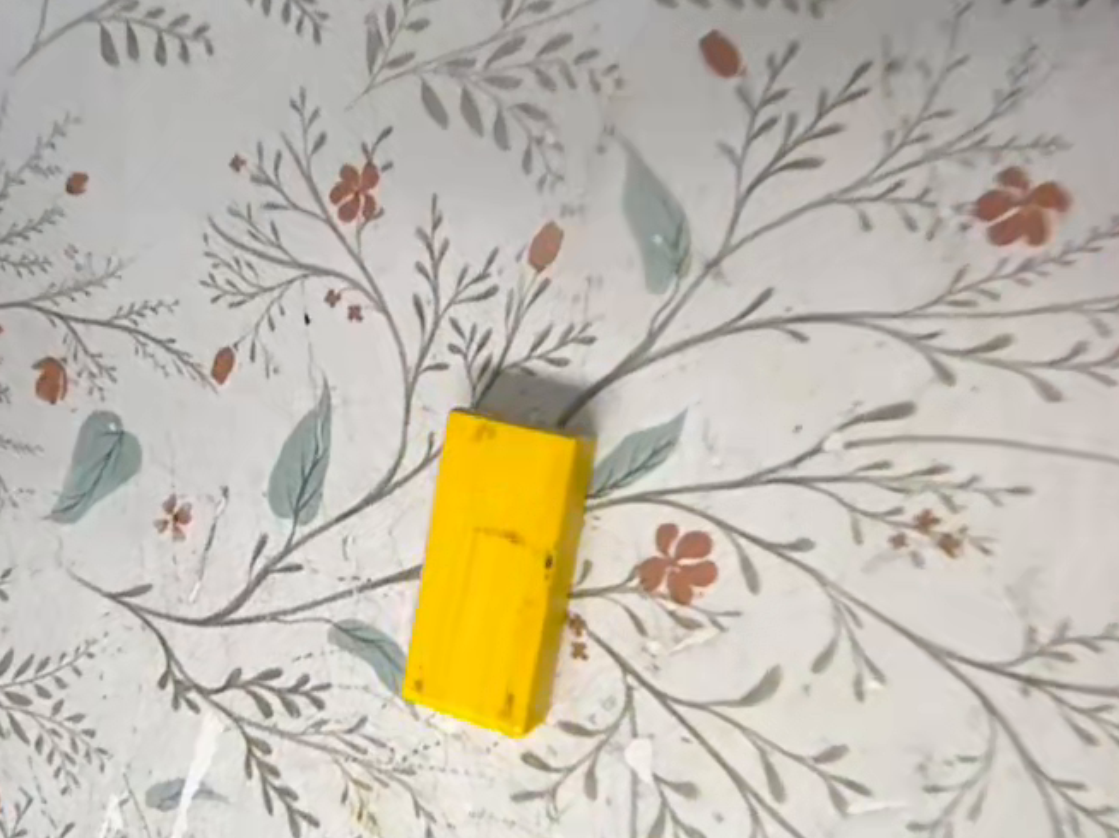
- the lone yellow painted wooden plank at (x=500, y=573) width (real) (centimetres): 3.2
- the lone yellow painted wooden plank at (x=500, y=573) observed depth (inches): 9.4
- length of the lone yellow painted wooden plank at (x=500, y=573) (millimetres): 60
